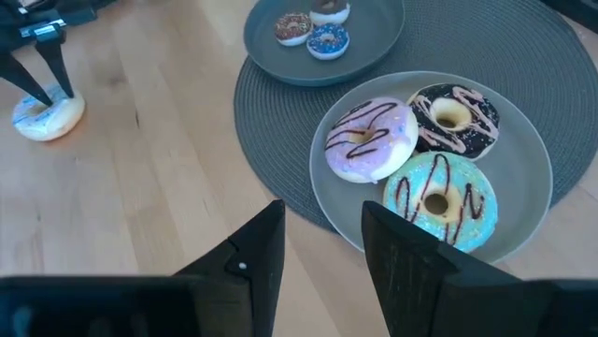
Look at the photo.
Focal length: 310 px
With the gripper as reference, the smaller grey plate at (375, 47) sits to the right.
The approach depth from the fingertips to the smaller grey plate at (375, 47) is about 28.7 cm.
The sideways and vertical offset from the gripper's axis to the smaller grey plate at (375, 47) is 7.8 cm right and 6.4 cm up.
